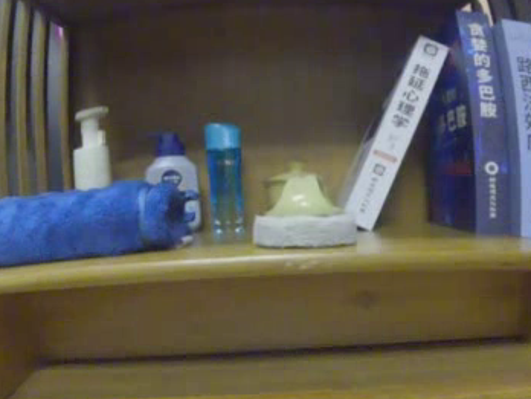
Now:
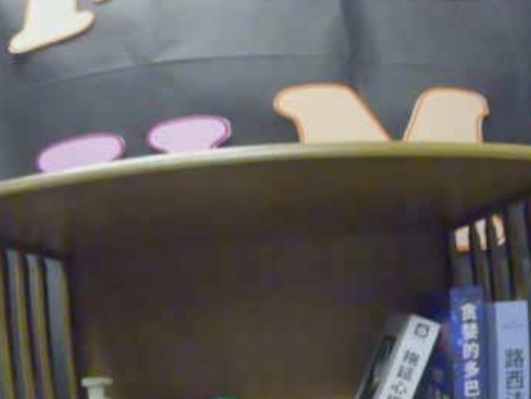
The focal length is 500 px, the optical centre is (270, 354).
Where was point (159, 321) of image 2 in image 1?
[159, 77]
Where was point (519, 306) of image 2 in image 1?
[526, 26]
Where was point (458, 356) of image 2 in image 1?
[469, 65]
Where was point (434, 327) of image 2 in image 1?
[442, 49]
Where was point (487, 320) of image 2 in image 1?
[495, 34]
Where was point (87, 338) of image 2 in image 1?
[84, 96]
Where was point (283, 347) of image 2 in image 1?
[286, 99]
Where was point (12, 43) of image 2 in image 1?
out of view
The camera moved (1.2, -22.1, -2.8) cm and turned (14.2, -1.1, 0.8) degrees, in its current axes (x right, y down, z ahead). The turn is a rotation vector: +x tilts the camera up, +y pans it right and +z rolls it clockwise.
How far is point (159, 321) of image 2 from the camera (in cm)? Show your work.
Match in image 1: (159, 77)
Lens distortion: too large to triangulate
Depth ≈ 68.0 cm
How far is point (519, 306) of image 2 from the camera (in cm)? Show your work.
Match in image 1: (526, 26)
Lens distortion: too large to triangulate
Depth ≈ 43.2 cm
